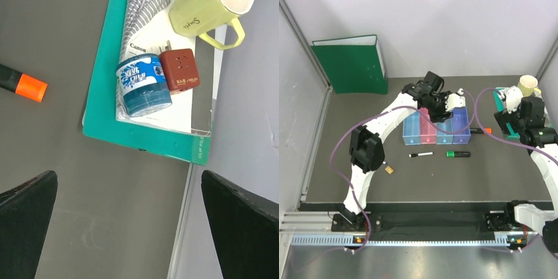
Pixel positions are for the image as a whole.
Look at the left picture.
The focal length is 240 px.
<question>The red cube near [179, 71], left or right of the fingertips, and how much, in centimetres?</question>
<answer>That's 6.8 centimetres to the right.</answer>
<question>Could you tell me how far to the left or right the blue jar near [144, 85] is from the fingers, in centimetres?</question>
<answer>Probably 1.7 centimetres to the right.</answer>
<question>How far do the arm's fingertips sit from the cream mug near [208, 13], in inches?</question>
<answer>11.8 inches, roughly.</answer>
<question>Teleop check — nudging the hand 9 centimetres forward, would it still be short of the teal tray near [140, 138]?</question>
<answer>Yep</answer>
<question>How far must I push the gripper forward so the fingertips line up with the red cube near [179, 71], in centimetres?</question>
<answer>Approx. 22.2 centimetres.</answer>
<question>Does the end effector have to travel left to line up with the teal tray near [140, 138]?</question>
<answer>Nope</answer>
